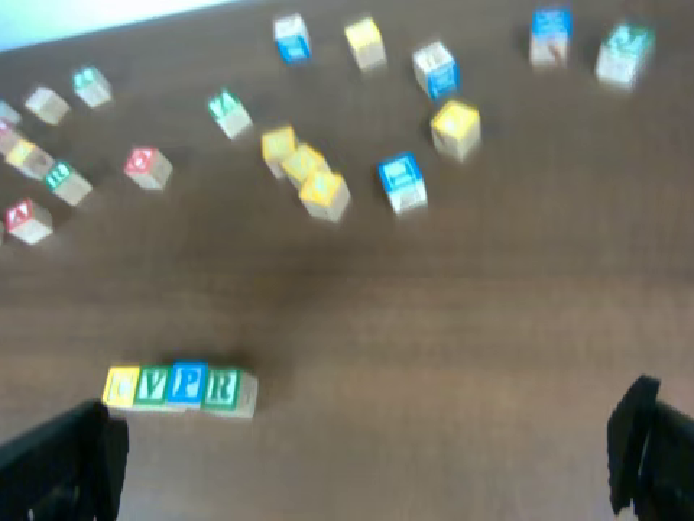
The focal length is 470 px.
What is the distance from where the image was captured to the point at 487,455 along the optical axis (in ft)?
1.020

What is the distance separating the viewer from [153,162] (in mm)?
484

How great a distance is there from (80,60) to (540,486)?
747 mm

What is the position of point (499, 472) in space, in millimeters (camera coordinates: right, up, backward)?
(99, -138, -305)

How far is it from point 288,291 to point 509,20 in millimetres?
352

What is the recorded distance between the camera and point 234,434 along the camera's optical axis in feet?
1.185

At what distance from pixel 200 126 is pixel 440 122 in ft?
0.907

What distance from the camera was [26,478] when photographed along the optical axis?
69 mm

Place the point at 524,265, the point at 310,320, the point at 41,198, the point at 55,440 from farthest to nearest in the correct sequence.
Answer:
the point at 41,198
the point at 310,320
the point at 524,265
the point at 55,440

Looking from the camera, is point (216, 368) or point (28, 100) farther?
point (28, 100)

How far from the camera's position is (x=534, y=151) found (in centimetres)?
40.1

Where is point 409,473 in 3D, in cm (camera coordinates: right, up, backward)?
(4.3, -14.5, -31.8)

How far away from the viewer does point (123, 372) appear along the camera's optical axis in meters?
0.376

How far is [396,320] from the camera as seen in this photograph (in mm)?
367

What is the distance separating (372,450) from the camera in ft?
1.085

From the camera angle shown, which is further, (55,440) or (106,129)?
(106,129)

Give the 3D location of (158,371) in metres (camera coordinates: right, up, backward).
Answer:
(-0.149, -0.087, -0.368)

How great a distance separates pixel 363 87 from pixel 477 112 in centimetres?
12.3

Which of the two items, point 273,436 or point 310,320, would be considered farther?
point 310,320

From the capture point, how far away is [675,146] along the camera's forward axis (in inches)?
14.56

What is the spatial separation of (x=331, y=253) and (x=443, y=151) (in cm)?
13.7

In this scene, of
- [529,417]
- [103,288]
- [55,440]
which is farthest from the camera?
[103,288]

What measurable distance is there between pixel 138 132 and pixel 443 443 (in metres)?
0.476
